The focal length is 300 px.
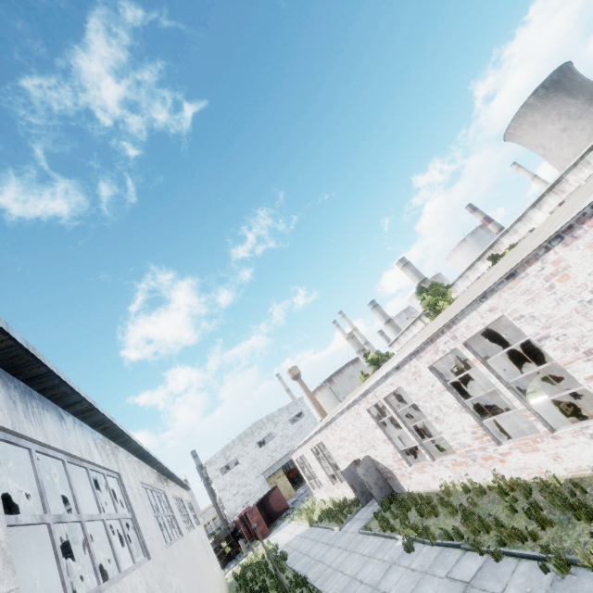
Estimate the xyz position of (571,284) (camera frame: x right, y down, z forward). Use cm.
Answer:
(607, -26, 655)

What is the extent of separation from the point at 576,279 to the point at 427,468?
1042cm

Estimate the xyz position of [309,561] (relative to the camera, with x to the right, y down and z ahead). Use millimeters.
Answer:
(690, 14596, 16359)

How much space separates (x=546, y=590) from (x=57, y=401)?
10.1m

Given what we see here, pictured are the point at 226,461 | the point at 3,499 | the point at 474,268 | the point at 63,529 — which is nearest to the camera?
the point at 3,499

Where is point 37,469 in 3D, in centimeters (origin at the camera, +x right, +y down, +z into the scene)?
(-348, 232, 398)

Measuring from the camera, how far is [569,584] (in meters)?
5.62

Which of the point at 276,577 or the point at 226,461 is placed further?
the point at 226,461

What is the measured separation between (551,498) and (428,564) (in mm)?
4189

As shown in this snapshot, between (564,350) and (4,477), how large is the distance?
1346cm

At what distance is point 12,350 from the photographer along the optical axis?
3.98 meters

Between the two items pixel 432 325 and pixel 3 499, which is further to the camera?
pixel 432 325

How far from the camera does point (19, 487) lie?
25.3 ft

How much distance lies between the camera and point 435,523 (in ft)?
35.5

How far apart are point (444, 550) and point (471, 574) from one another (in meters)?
1.85

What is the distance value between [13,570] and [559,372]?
18254 mm

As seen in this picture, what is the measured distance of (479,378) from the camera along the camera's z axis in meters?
19.7

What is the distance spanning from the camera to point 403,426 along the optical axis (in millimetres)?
13383

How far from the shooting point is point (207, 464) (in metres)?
44.3

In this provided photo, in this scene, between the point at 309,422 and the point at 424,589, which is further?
the point at 309,422

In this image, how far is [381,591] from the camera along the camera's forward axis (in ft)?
31.0

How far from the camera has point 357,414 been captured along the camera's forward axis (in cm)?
1633

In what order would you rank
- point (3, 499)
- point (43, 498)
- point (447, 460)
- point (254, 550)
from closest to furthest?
point (43, 498) → point (3, 499) → point (447, 460) → point (254, 550)
